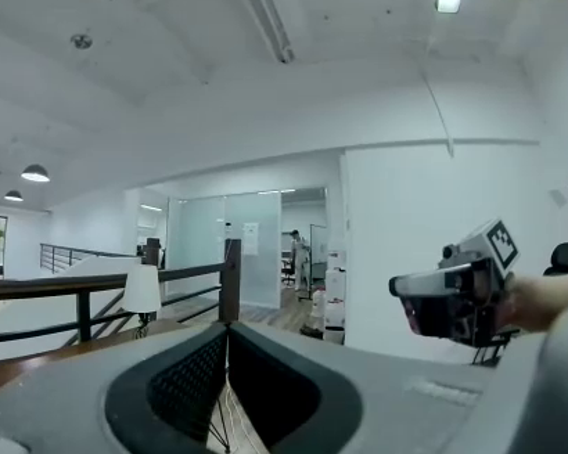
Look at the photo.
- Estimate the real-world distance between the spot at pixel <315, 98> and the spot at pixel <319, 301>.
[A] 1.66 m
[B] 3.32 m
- [B] 3.32 m
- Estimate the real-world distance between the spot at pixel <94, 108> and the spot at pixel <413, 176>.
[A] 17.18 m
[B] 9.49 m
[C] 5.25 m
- [C] 5.25 m
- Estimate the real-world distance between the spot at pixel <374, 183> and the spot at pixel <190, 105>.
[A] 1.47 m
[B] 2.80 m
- [B] 2.80 m
